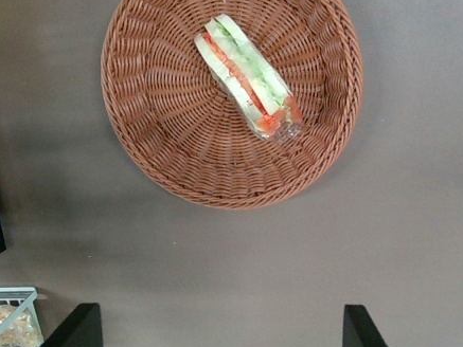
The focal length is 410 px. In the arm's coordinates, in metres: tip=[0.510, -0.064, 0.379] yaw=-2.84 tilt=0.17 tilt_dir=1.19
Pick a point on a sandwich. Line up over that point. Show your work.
Sandwich: at (248, 88)
Going straight down, the gripper lands at: (275, 137)
Offset right in the image ≈ -0.022 m
Offset up in the image ≈ 0.064 m
Image right, in the arm's axes = (cos(yaw), sin(yaw)) = (cos(-2.84), sin(-2.84)) = (-0.955, -0.297)
Image up, in the arm's axes = (-sin(yaw), cos(yaw)) = (0.297, -0.955)
Move = offset right · image right + offset up · image up = -0.022 · (-0.955, -0.297) + 0.064 · (0.297, -0.955) = (0.040, -0.055) m
Goal = tip + move = (0.510, -0.064) + (0.040, -0.055) = (0.550, -0.119) m
Distance to move = √(0.040² + (-0.055)²) = 0.068 m
Lined up already (within 0.02 m)? 0.068 ≥ 0.02, so no
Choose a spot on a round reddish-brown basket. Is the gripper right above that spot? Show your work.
Round reddish-brown basket: at (148, 120)
Going straight down, the gripper lands at: (275, 137)
Offset right in the image ≈ -0.159 m
Offset up in the image ≈ 0.018 m
Image right, in the arm's axes = (cos(yaw), sin(yaw)) = (cos(-2.84), sin(-2.84)) = (-0.955, -0.297)
Image up, in the arm's axes = (-sin(yaw), cos(yaw)) = (0.297, -0.955)
Move = offset right · image right + offset up · image up = -0.159 · (-0.955, -0.297) + 0.018 · (0.297, -0.955) = (0.157, 0.030) m
Goal = tip + move = (0.510, -0.064) + (0.157, 0.030) = (0.667, -0.034) m
Distance to move = √(0.157² + 0.030²) = 0.160 m
Lined up (within 0.02 m)? 0.160 ≥ 0.02, so no
